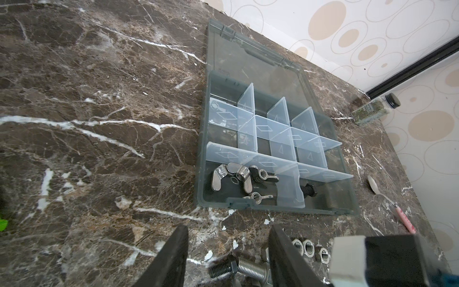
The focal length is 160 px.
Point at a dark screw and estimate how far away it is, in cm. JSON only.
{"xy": [227, 267], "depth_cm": 19.4}
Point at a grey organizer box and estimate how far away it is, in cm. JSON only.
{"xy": [262, 127], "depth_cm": 28.2}
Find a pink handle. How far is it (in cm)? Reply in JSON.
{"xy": [404, 218], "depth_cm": 40.9}
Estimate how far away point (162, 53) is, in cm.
29.7
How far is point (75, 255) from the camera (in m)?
0.155
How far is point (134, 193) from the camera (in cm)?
19.5
